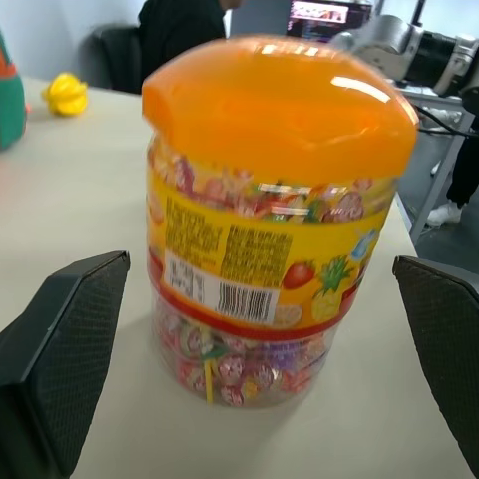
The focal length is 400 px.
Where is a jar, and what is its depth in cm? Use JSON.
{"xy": [283, 143], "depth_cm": 11.7}
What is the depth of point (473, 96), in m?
0.406
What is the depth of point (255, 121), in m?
0.117
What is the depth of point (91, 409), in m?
0.074
